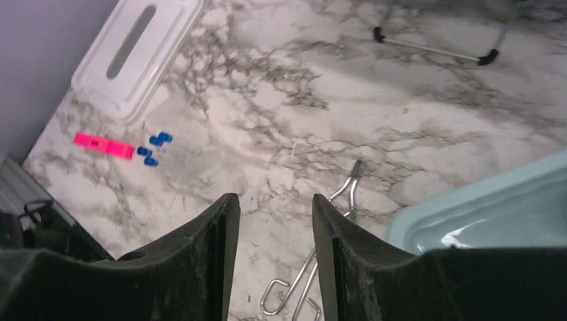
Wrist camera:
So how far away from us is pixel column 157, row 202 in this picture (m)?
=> 0.48 metres
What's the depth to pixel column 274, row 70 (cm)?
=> 46 centimetres
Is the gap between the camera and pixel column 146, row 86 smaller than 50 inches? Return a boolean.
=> True
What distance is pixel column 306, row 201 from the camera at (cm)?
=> 40 centimetres
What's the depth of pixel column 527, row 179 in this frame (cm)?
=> 20 centimetres
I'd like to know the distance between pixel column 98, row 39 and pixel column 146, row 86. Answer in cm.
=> 20 centimetres
